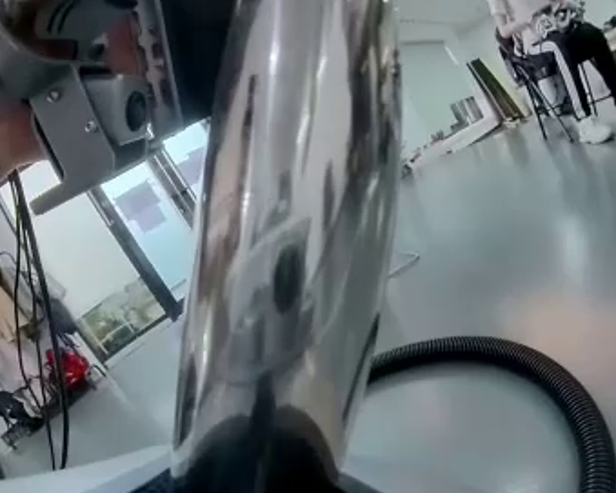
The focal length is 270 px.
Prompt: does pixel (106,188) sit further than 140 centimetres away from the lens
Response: yes

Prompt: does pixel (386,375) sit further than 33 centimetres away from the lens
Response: yes

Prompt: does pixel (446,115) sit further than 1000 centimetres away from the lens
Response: no

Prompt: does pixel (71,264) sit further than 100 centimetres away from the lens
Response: yes

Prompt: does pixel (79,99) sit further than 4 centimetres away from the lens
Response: yes

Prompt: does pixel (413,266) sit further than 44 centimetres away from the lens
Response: yes

